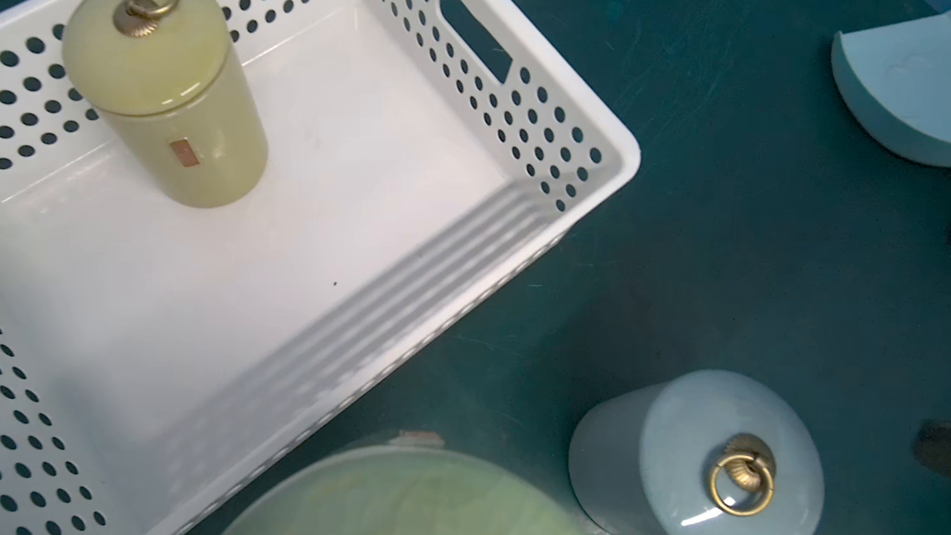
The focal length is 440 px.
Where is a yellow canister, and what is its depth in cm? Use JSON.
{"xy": [152, 62], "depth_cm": 20.5}
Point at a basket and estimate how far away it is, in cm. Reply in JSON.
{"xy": [113, 343], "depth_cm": 26.0}
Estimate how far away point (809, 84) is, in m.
0.34
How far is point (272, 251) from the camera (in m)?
0.28
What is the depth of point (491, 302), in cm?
28.3
